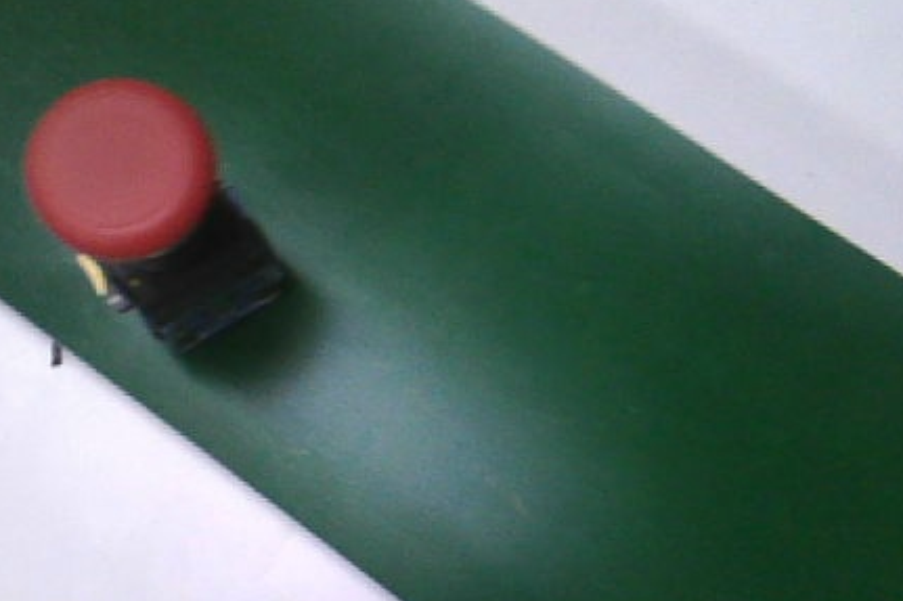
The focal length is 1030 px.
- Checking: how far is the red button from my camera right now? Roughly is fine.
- It's about 8 in away.
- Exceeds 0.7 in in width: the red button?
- Yes.
